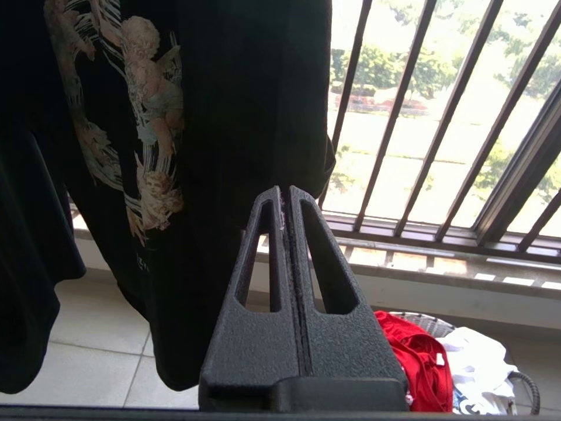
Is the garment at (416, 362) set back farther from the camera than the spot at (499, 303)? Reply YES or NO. NO
